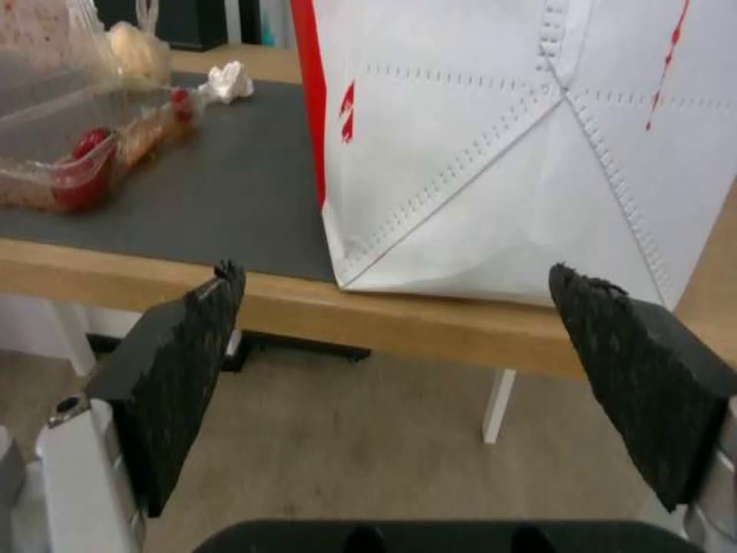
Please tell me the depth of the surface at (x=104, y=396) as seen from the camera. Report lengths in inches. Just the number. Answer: 2.7
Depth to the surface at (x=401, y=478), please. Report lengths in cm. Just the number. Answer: 108.9
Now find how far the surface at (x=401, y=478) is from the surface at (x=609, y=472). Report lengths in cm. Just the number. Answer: 65.9
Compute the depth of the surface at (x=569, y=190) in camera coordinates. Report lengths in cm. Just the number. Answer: 18.1
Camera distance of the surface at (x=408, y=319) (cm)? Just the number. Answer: 21.3
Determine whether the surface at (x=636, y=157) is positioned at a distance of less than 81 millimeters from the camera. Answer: No
